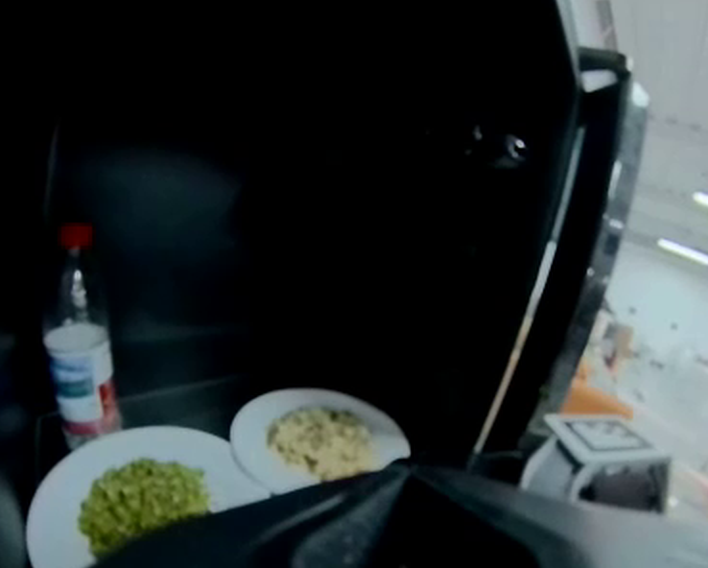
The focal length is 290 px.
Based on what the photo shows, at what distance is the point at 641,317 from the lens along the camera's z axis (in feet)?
9.439

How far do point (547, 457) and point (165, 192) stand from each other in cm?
40.3

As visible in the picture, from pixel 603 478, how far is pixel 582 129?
0.269m

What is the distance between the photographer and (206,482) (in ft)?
0.545

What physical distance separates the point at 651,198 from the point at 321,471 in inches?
212.91

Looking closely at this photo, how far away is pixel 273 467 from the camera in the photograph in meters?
0.190

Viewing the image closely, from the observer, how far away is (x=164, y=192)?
0.291 m

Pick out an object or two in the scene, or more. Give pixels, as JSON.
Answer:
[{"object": "red cap", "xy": [77, 236]}, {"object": "green plate", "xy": [142, 499]}]

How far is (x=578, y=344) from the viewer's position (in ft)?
0.627

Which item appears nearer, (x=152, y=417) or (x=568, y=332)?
(x=568, y=332)

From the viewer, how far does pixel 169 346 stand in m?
0.325

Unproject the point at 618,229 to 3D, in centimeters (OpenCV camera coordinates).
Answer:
(20.8, -5.3, 17.6)

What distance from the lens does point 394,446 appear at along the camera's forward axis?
237 millimetres

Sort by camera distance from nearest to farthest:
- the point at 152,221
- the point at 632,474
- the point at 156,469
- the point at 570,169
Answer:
1. the point at 632,474
2. the point at 156,469
3. the point at 570,169
4. the point at 152,221

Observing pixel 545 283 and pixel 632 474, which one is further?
pixel 545 283

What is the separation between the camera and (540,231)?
0.197 m

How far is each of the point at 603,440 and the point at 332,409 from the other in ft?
0.769

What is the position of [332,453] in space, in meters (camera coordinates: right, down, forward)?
(-0.021, 0.137, 0.212)
